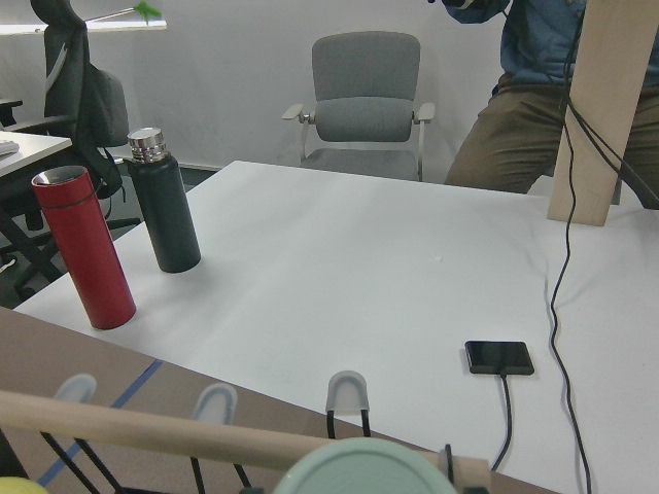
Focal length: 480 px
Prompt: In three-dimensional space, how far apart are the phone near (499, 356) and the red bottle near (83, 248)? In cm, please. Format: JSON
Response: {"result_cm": 53.9}

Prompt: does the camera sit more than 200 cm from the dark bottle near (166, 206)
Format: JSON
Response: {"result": false}

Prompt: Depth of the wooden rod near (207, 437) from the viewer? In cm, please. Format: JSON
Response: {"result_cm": 20.4}

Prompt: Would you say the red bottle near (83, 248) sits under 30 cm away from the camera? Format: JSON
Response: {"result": false}

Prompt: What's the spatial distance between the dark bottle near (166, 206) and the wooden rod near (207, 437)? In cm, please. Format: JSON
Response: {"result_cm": 58.3}

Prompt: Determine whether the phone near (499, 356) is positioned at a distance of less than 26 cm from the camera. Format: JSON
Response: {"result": false}

